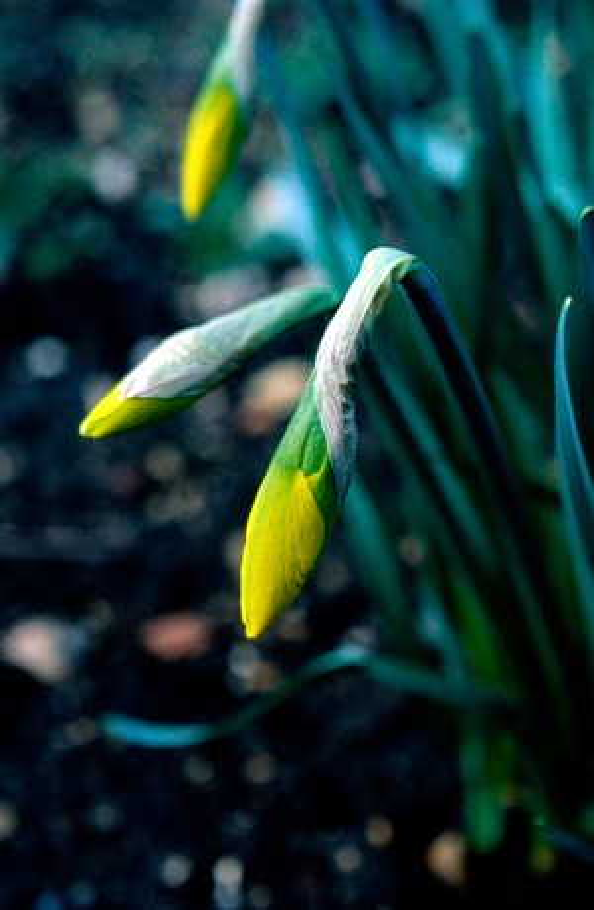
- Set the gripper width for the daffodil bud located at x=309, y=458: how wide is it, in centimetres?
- The true width of the daffodil bud located at x=309, y=458 is 1.1 centimetres.
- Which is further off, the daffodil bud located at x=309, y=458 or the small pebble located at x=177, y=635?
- From the camera's viewpoint, the farther of the daffodil bud located at x=309, y=458 and the small pebble located at x=177, y=635 is the small pebble.
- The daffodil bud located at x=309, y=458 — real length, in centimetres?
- Physically, the daffodil bud located at x=309, y=458 is about 5.8 centimetres in length.
